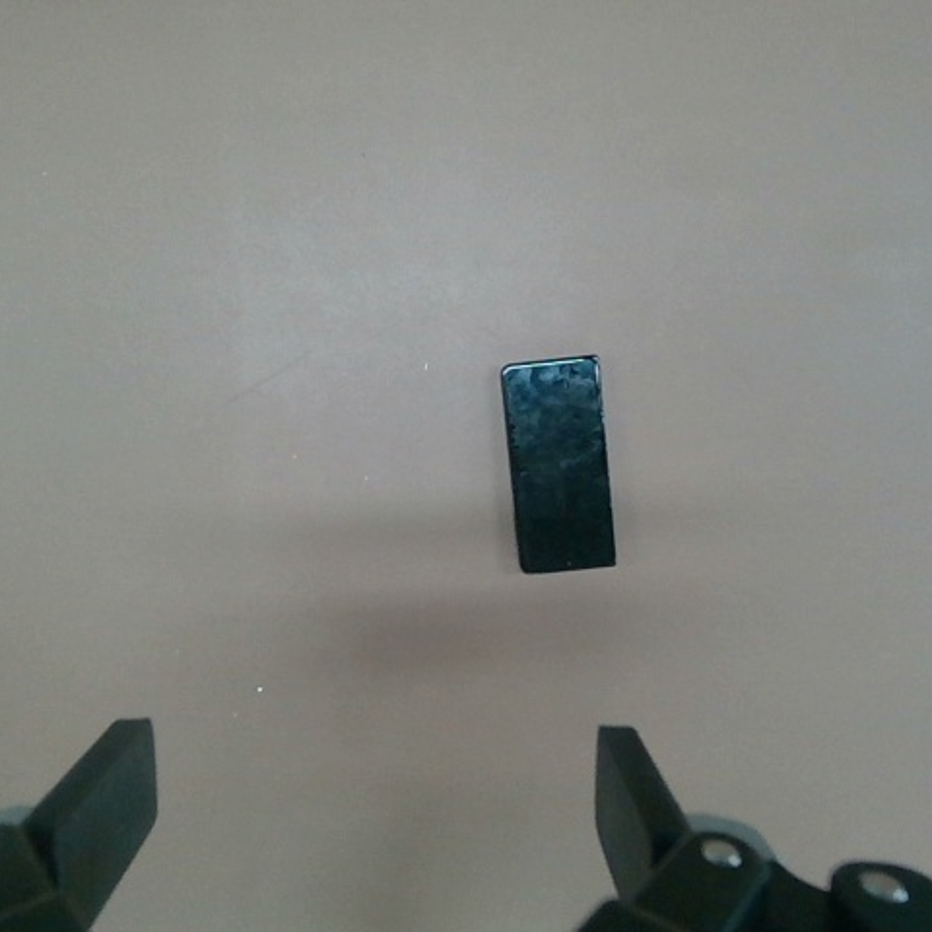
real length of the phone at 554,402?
157 mm.
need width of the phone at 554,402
70 mm.
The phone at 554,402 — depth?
549 mm.
